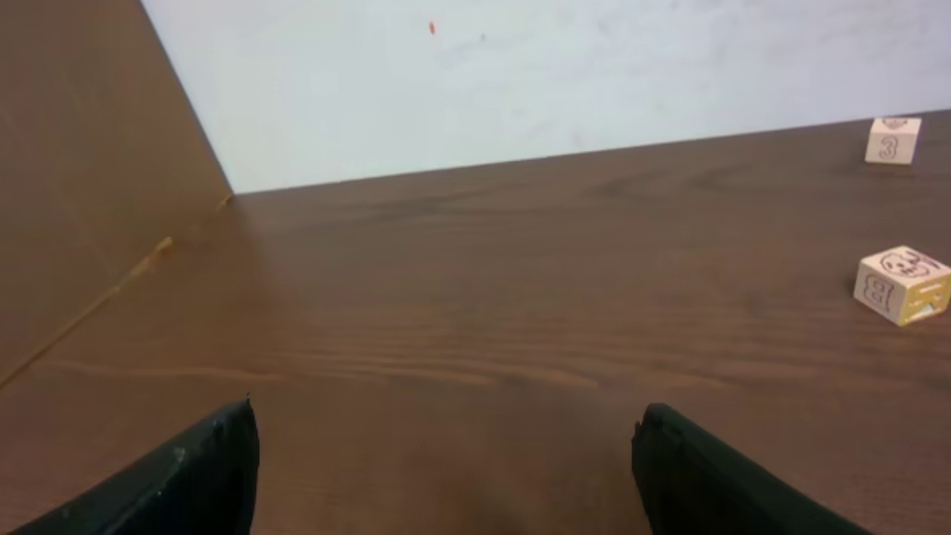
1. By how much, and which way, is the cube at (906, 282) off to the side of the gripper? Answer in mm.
right: 248
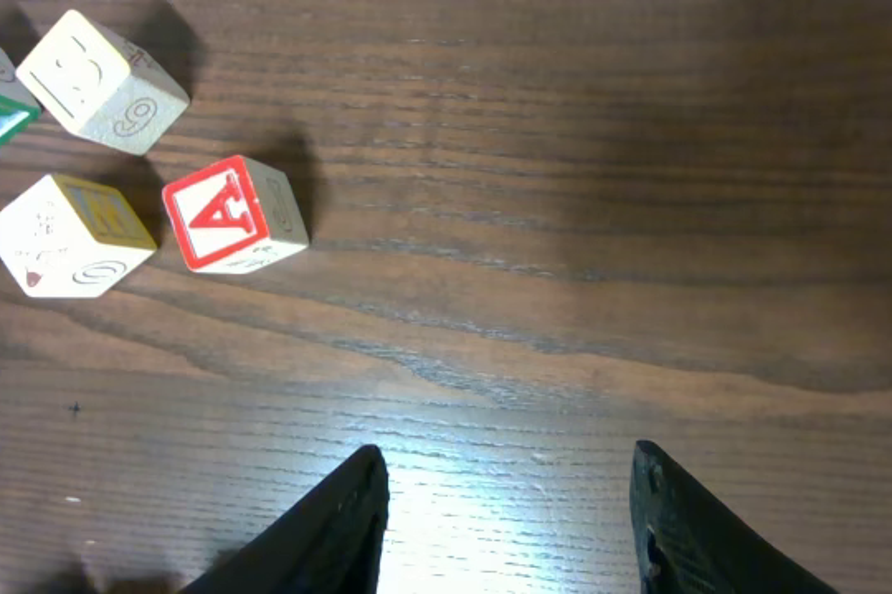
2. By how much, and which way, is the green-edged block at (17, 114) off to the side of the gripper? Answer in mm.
left: 182
